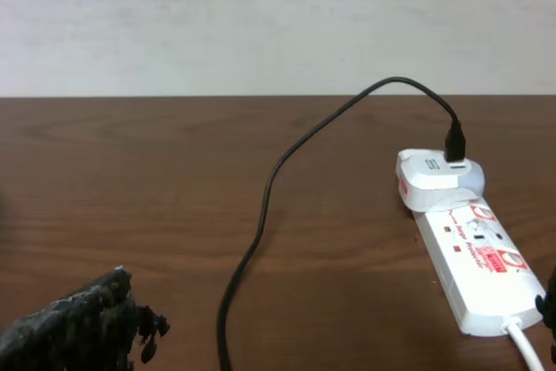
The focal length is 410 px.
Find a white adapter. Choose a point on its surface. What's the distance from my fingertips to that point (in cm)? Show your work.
Where the fingertips would meet: at (329, 307), depth ≈ 9.5 cm
White adapter: at (492, 287), depth ≈ 28.1 cm
Forward = object depth − fingertip depth = 28.1 − 9.5 = 18.6 cm
Right of the fingertips ≈ 11.2 cm
Down from the fingertips ≈ 5.5 cm
Distance = √(forward² + right² + down²) = √(18.6² + 11.2² + 5.5²) = 22.4 cm
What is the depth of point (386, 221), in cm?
37.9
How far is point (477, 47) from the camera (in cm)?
60.9
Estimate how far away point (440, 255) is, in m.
0.317
